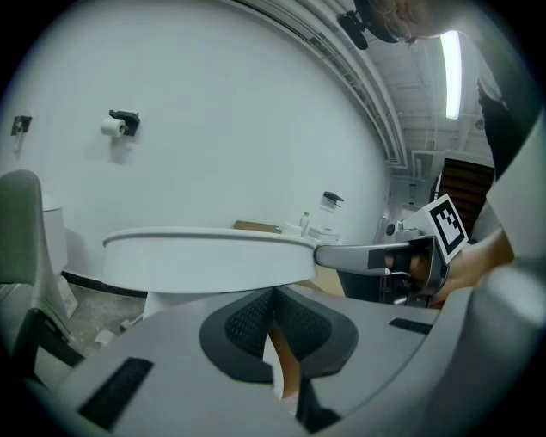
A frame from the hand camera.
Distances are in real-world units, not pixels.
> Next, the distance between the spot at 290,217 and the spot at 310,148. A rough figure will do.
Taking depth into account, the spot at 290,217 and the spot at 310,148 are 65 cm apart.
> Compared to the spot at 177,119, how much farther from the lens is the spot at 290,217? A rough figure will do.
Relative to the camera, the spot at 290,217 is deeper than the spot at 177,119 by 59 cm.
> Give me the range from the camera to the spot at 296,235. A rough figure will do.
Measured from the camera, the spot at 296,235 is 69 cm away.
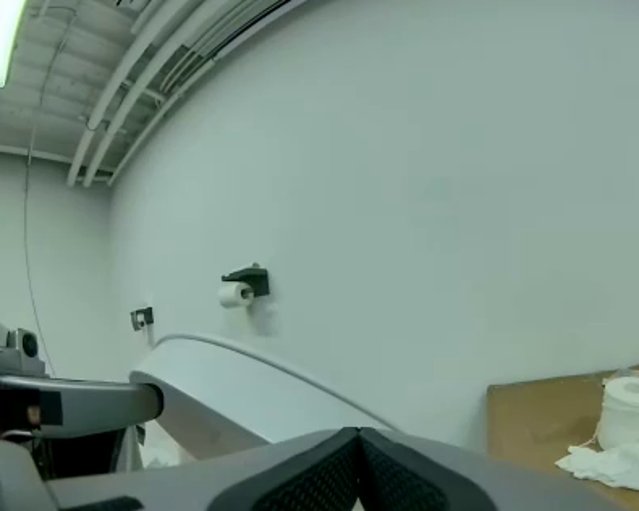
> Next, the distance between the spot at 408,138 and the spot at 301,160. A rough figure will do.
Taking depth into account, the spot at 408,138 and the spot at 301,160 are 39 cm apart.
> Compared to the spot at 408,138, how much farther from the lens is the spot at 293,217? A rough figure will do.
Relative to the camera, the spot at 293,217 is deeper than the spot at 408,138 by 19 cm.
> Give me the range from the camera to the spot at 188,173. A rough figure will do.
Measured from the camera, the spot at 188,173 is 136 cm away.
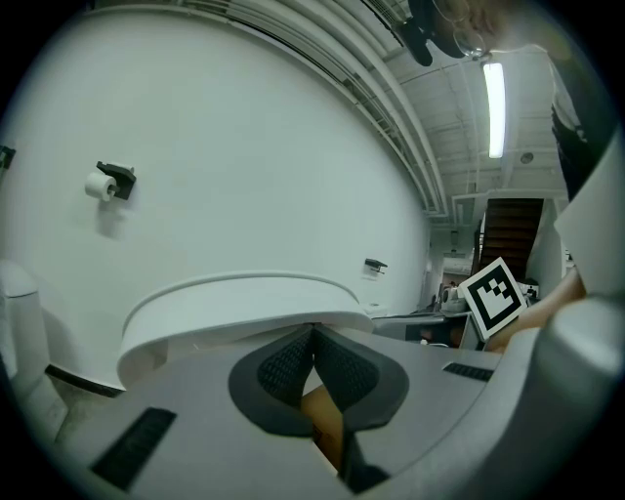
> Next, the distance between the spot at 360,149 and the spot at 397,183. A rough figure will do.
Taking depth into account, the spot at 360,149 and the spot at 397,183 are 88 cm apart.
> Compared to the spot at 189,202, how much farther from the lens is the spot at 360,149? A rough figure will do.
Relative to the camera, the spot at 360,149 is deeper than the spot at 189,202 by 68 cm.
> Give me the range from the camera to the spot at 326,208. A rough figure will do.
Measured from the camera, the spot at 326,208 is 95 cm away.
